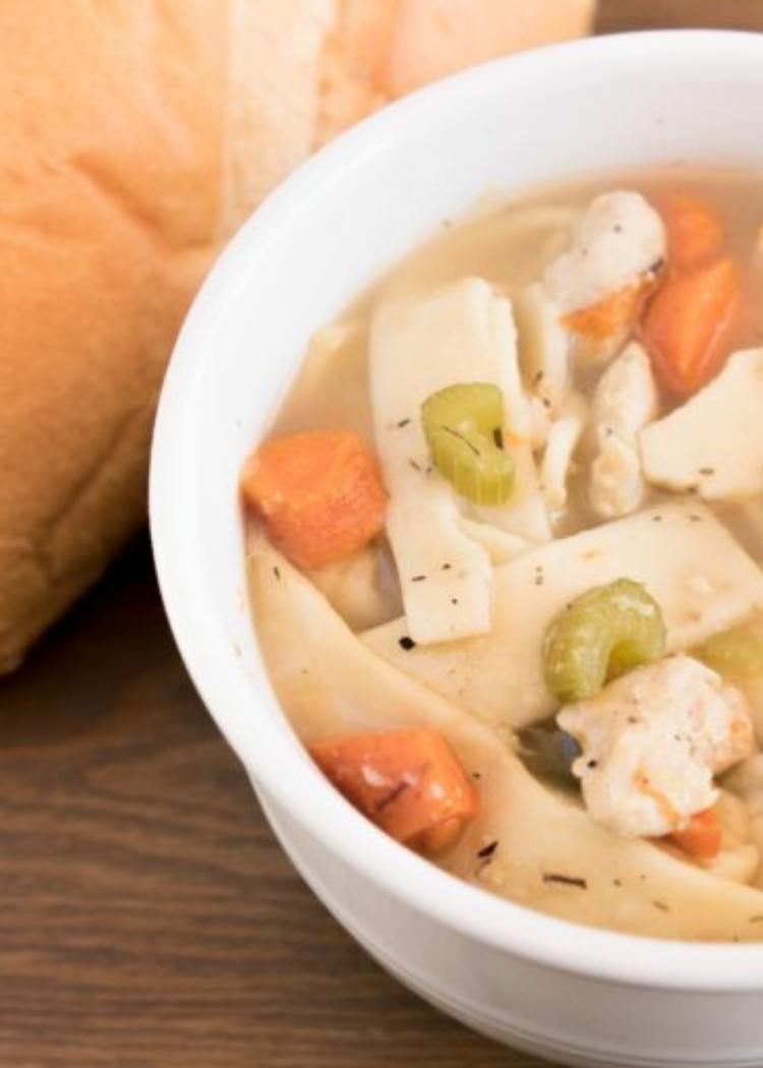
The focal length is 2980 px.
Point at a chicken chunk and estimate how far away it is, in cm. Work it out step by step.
Pixel: (657, 746)
Opposite edges: (587, 806), (729, 686)
Apparent size = √((729 - 587)² + (806 - 686)²) = 186 px
Physical size ≈ 2.6 cm
Depth = focal length × physical size / apparent size = 2980 × 2.6 / 186 = 41.7 cm
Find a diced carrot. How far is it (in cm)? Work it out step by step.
Pixel: (403, 784)
Opposite edges: (321, 742), (471, 818)
Apparent size = √((471 - 321)² + (818 - 742)²) = 168 px
Physical size ≈ 2.4 cm
Depth = focal length × physical size / apparent size = 2980 × 2.4 / 168 = 42.6 cm
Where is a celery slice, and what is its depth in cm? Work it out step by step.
Pixel: (601, 639)
Opposite edges: (546, 684), (653, 598)
Apparent size = √((653 - 546)² + (684 - 598)²) = 137 px
Physical size ≈ 1.9 cm
Depth = focal length × physical size / apparent size = 2980 × 1.9 / 137 = 41.3 cm
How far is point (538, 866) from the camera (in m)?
0.410
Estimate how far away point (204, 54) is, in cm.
47.6
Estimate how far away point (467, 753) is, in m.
0.424
